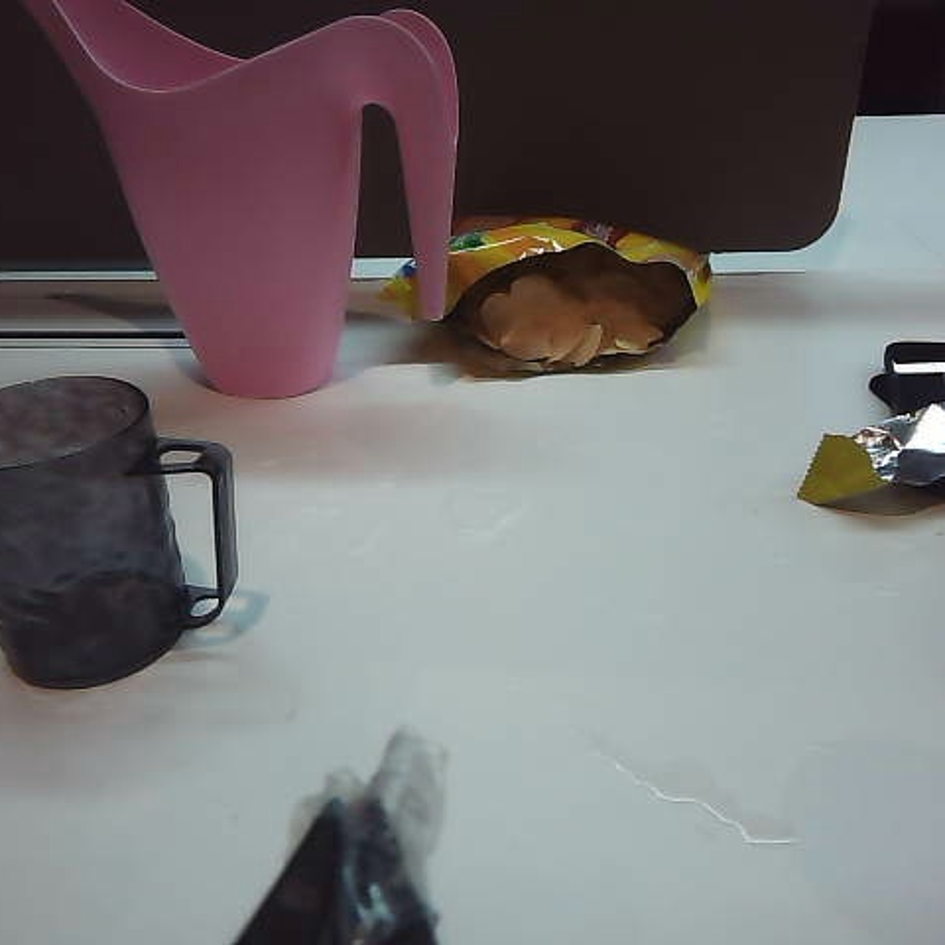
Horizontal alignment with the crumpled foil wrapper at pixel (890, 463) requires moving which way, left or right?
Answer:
Right!
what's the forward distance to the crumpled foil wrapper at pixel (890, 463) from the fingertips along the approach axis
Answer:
Approx. 30.2 centimeters.
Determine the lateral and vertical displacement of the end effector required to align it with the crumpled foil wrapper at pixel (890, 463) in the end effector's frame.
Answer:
Right 21.4 centimeters / down 13.5 centimeters.
